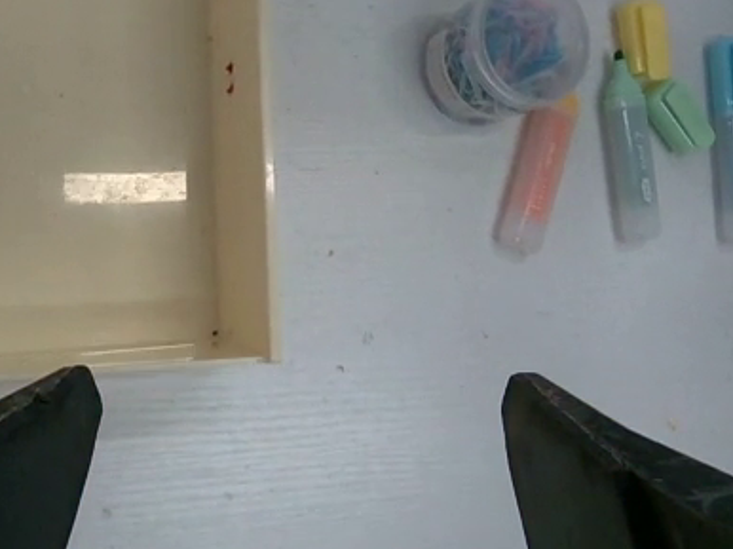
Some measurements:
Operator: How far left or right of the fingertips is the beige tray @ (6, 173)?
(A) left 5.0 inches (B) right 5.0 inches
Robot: (A) left 5.0 inches
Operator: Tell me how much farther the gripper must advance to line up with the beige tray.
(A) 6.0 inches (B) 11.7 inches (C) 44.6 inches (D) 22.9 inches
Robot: (A) 6.0 inches
